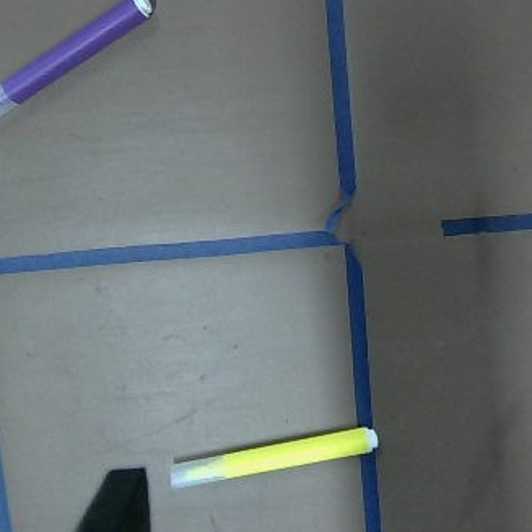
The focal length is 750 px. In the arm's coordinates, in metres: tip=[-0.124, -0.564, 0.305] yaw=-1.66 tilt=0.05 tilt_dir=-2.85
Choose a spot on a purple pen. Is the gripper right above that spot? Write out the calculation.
Purple pen: pixel (134, 10)
Going straight down, the gripper lands at: (335, 223)
Offset right in the picture ≈ -0.116 m
Offset up in the picture ≈ 0.127 m
Picture right, in the arm's axes = (cos(yaw), sin(yaw)) = (cos(-1.66), sin(-1.66)) = (-0.089, -0.996)
Picture up, in the arm's axes = (-sin(yaw), cos(yaw)) = (0.996, -0.089)
Move = offset right × picture right + offset up × picture up = -0.116 × (-0.089, -0.996) + 0.127 × (0.996, -0.089) = (0.137, 0.104) m
New position = tip + move = (-0.124, -0.564) + (0.137, 0.104) = (0.013, -0.460) m
Length of the move = √(0.137² + 0.104²) = 0.172 m
Lined up (within 0.02 m)? 0.172 ≥ 0.02, so no
